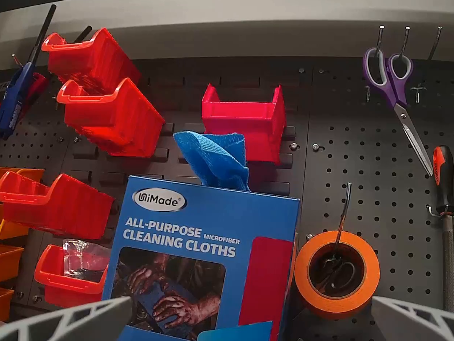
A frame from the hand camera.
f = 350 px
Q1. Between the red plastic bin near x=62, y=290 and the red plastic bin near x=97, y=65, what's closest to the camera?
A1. The red plastic bin near x=62, y=290 is nearer.

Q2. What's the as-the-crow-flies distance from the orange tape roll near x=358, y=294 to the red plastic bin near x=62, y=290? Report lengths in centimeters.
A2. Somewhere around 36.9cm.

